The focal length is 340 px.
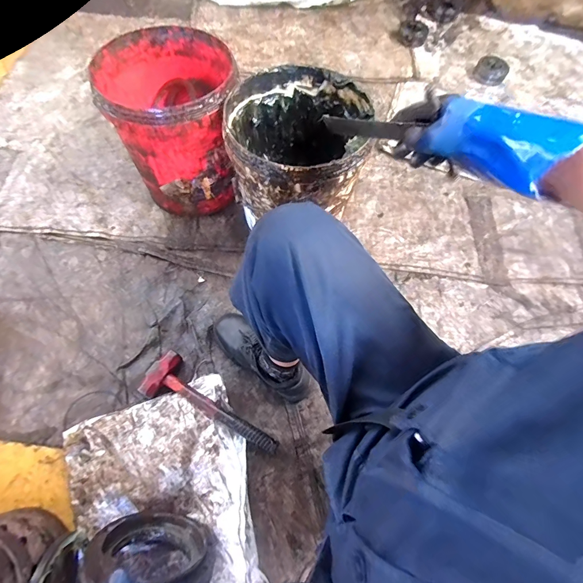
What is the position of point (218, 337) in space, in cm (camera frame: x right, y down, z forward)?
(-16.7, 10.6, 77.5)

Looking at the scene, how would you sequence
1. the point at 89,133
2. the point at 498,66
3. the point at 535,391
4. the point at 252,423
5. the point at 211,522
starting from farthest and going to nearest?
the point at 498,66 → the point at 89,133 → the point at 252,423 → the point at 211,522 → the point at 535,391

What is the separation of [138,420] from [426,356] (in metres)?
0.59

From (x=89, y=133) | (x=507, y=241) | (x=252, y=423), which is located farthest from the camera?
(x=89, y=133)

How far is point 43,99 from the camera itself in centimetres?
108.8

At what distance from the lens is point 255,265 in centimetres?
38.4

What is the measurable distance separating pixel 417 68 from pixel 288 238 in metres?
1.22

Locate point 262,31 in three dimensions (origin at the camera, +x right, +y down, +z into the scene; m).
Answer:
(-0.111, -0.992, 1.291)

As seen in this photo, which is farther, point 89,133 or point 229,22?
point 229,22

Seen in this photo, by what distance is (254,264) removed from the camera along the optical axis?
1.264ft

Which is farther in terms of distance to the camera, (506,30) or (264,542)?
(506,30)

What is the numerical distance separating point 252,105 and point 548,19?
1.47 meters

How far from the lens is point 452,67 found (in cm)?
122.5

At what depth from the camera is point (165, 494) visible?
651 millimetres

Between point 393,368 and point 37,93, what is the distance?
138.8 cm

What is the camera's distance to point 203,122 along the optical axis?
68.8 cm

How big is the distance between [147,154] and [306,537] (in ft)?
2.82

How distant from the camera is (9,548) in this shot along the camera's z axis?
0.50 meters

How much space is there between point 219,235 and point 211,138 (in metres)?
0.26

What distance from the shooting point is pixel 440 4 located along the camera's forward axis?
136.3 cm

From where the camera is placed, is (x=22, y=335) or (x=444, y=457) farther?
(x=22, y=335)

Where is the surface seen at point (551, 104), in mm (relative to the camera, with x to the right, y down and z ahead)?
(866, -623, 1124)

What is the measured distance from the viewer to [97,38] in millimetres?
1237
